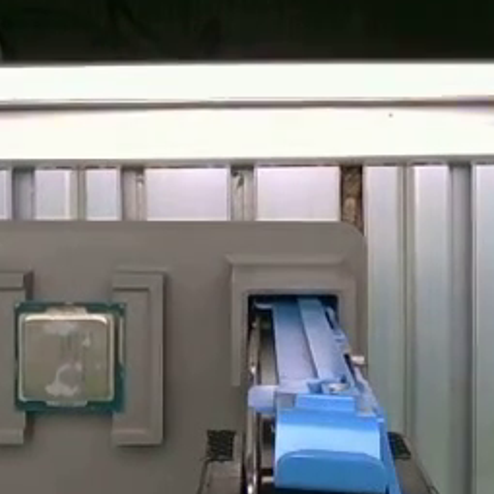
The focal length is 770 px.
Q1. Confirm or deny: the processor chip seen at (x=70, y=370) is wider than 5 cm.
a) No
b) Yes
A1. a

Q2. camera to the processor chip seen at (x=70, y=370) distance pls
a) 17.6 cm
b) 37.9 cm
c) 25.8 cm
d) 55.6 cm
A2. c

